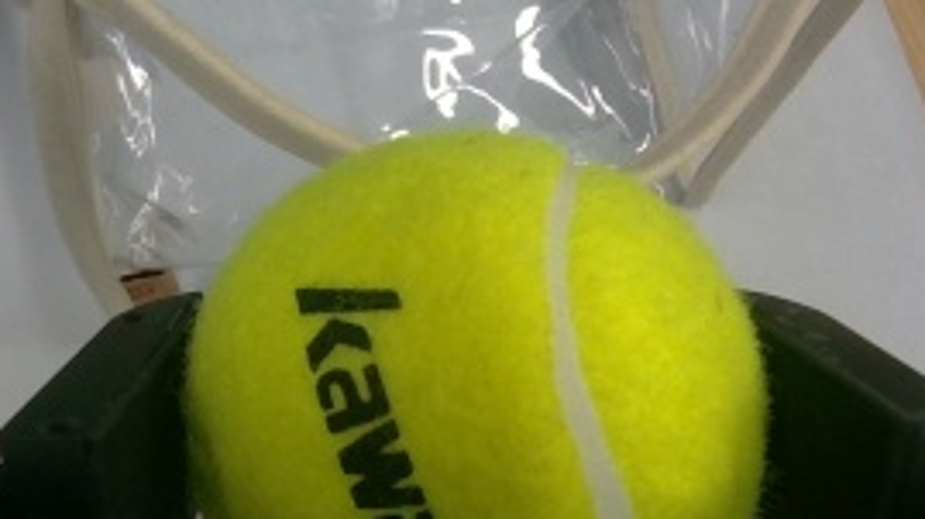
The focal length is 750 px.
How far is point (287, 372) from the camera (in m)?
0.074
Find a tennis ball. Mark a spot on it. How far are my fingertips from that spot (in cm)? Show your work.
Where the fingertips would meet: at (466, 414), depth ≈ 11.2 cm
Tennis ball: at (476, 403), depth ≈ 6.8 cm
Ahead = object depth - fingertip depth = 6.8 - 11.2 = -4.4 cm
Right of the fingertips ≈ -0.3 cm
Down from the fingertips ≈ -0.4 cm
Distance = sqrt(ahead^2 + right^2 + down^2) = sqrt((-4.4)^2 + (-0.3)^2 + (-0.4)^2) = 4.4 cm
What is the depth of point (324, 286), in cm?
7.3
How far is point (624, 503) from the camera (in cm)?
6.9
